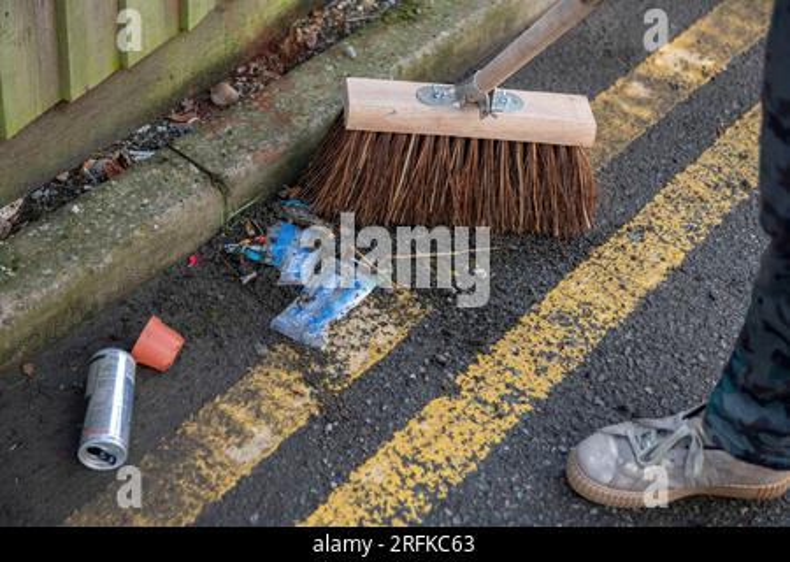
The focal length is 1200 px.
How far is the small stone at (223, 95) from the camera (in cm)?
327.1
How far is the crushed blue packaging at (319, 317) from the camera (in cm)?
290.2
